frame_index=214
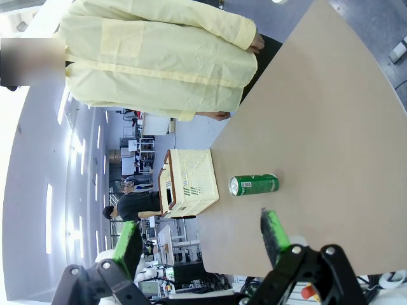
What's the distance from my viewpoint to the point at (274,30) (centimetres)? ~177.7 cm.
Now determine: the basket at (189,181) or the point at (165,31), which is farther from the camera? The basket at (189,181).
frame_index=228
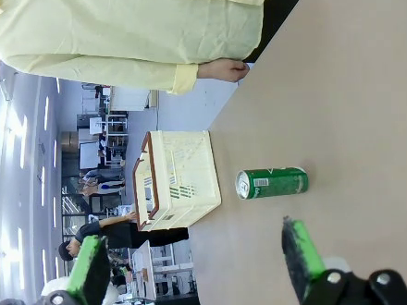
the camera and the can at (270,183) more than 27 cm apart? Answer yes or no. Yes.
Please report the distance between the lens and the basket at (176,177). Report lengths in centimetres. ~98.7 cm.
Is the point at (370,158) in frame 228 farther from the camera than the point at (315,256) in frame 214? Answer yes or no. Yes.
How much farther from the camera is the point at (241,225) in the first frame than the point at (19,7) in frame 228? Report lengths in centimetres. 20.2 cm.
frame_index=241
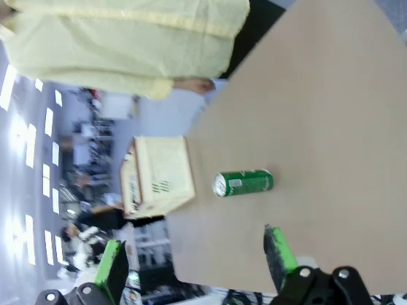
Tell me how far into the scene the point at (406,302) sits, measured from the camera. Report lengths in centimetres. ~34.3 cm.
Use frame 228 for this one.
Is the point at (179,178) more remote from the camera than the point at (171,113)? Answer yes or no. No.
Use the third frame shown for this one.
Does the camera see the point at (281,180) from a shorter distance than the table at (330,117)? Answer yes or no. No.
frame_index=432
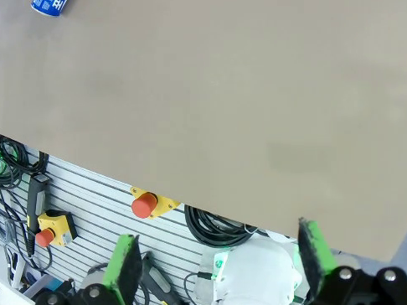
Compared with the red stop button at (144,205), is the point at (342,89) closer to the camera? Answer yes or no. Yes.
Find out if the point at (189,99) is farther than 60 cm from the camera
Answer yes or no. No.
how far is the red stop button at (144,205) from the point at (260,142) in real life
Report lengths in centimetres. ~24.1 cm.
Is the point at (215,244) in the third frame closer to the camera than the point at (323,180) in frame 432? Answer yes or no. No.
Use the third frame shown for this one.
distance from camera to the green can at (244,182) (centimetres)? ~53.7 cm.
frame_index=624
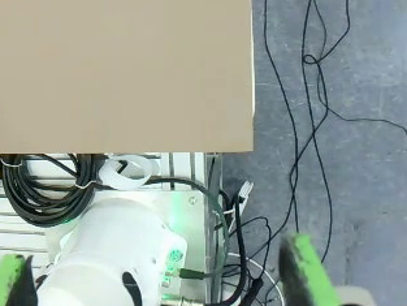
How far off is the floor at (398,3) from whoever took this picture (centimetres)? ~124.7 cm.
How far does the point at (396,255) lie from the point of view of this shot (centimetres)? ~143.7 cm.
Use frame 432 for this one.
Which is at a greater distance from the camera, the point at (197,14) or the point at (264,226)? The point at (264,226).
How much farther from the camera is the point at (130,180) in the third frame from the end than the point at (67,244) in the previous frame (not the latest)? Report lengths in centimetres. 51.2 cm.
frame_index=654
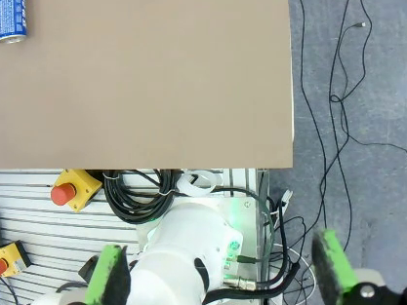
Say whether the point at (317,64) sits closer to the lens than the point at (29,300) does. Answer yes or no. No.
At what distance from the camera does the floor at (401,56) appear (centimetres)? ~116.7 cm.
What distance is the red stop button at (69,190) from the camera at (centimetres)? ~62.5 cm.
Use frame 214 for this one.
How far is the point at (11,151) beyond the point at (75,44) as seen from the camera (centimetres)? ~167.0 cm.
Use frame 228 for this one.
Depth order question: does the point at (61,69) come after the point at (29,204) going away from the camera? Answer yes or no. No.
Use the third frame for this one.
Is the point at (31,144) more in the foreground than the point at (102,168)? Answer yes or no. Yes.
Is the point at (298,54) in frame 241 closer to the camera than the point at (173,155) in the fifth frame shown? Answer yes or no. Yes.
